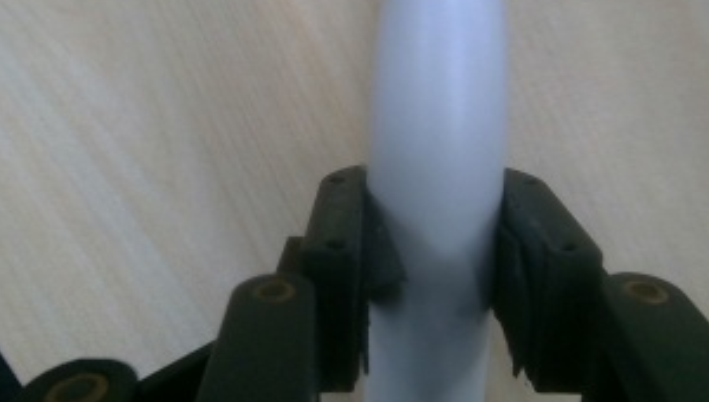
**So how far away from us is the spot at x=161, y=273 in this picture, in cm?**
It's 14.3cm away.

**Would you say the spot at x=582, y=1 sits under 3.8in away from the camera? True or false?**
false

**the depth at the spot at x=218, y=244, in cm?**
Around 14.0cm.

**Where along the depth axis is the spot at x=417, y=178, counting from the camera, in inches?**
Maybe 3.3in.

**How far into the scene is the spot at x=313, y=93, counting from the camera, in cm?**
That's 13.2cm.

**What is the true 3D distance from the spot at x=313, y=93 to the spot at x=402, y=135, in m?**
Close to 0.053m.

